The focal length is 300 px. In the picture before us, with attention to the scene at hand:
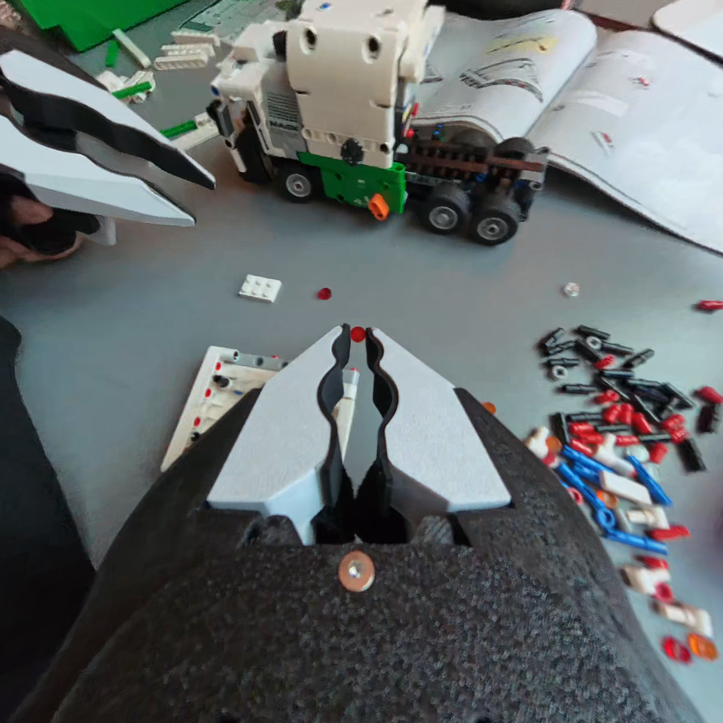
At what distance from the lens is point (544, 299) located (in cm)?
19.1

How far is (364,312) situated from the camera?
196 mm

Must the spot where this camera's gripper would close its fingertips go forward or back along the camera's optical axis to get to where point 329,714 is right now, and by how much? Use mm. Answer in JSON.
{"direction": "back", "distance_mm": 116}

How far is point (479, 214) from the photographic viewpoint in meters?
0.189

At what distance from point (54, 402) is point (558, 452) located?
0.292 m

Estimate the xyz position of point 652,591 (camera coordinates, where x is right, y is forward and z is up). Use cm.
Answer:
(12.2, 12.7, -9.6)

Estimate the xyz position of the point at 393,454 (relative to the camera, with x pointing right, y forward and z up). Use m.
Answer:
(0.008, 0.074, -0.023)

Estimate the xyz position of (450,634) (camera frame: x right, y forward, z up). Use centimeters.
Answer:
(1.3, 4.3, -3.9)

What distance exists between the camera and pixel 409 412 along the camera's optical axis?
0.086 metres

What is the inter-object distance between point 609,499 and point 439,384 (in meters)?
0.122

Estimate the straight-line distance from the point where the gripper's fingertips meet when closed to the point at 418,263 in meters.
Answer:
0.086

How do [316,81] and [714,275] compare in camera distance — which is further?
[714,275]

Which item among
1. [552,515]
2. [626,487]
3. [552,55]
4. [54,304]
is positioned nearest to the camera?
[552,515]

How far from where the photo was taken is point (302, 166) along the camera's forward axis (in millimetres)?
210

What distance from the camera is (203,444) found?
0.077m

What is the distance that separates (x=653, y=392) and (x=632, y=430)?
0.079 ft

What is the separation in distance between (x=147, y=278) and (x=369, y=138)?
178mm

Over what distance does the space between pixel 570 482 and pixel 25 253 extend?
0.358 m

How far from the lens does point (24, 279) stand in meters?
0.224

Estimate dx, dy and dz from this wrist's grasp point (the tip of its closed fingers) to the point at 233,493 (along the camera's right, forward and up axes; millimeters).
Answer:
(-27, -87, -44)

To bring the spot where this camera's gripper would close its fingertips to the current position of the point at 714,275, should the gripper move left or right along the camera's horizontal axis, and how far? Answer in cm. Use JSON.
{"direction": "right", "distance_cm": 22.1}

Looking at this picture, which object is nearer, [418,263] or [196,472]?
[196,472]

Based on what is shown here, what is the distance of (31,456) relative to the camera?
0.170m

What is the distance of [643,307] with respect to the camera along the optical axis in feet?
0.604

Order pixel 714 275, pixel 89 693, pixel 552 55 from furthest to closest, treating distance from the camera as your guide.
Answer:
pixel 552 55
pixel 714 275
pixel 89 693

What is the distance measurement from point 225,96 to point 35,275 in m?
0.192

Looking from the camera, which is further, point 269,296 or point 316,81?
point 269,296
